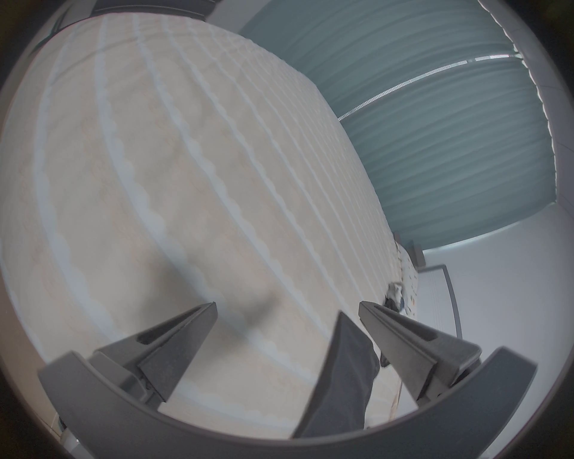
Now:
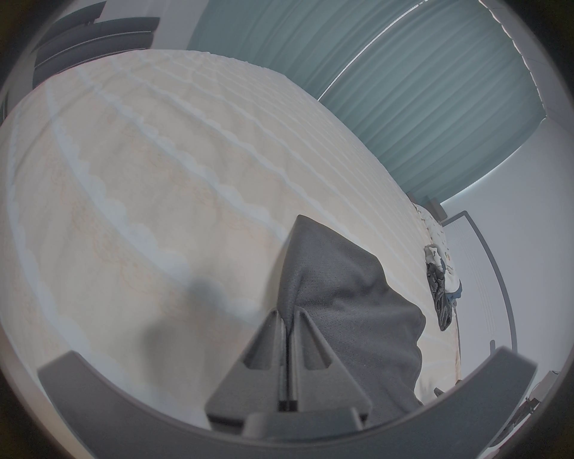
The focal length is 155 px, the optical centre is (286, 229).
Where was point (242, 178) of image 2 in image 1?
[210, 140]
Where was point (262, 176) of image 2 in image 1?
[229, 145]
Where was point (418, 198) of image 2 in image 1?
[403, 239]
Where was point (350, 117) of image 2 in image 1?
[363, 144]
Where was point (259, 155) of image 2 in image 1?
[237, 131]
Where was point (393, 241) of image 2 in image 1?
[350, 258]
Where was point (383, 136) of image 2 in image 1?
[388, 172]
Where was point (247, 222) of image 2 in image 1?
[195, 169]
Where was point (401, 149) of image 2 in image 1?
[401, 189]
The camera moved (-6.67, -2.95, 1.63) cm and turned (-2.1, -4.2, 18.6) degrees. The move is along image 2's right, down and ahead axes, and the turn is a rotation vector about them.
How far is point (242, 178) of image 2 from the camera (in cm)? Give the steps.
Match in image 1: (210, 140)
Lens distortion: too large to triangulate
Depth by eye ≈ 15.0 cm
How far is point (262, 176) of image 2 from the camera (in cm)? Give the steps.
Match in image 1: (229, 145)
Lens distortion: too large to triangulate
Depth by eye ≈ 16.8 cm
